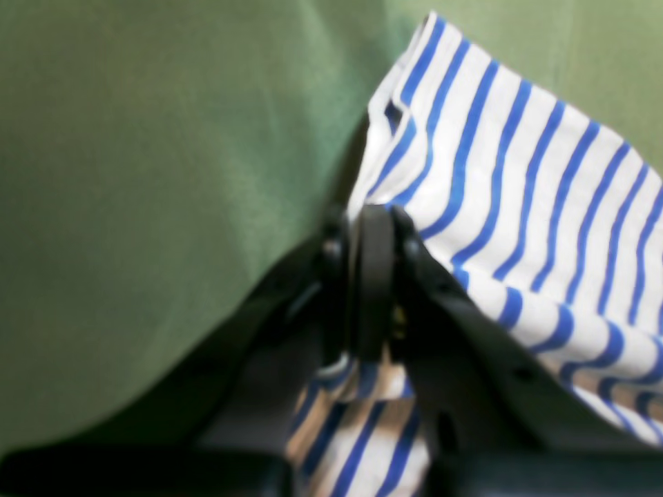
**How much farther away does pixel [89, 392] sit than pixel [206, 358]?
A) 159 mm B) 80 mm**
B

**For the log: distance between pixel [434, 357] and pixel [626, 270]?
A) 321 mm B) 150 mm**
B

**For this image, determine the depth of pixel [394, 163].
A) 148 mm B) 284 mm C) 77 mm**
A

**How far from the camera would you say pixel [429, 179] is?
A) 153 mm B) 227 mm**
A

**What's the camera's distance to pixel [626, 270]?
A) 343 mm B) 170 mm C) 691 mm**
B

